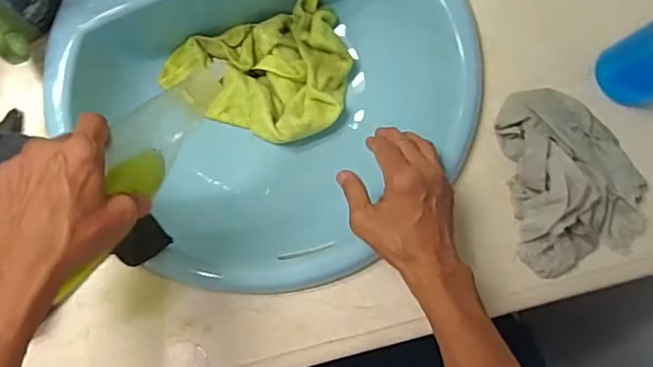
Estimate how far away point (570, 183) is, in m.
0.490
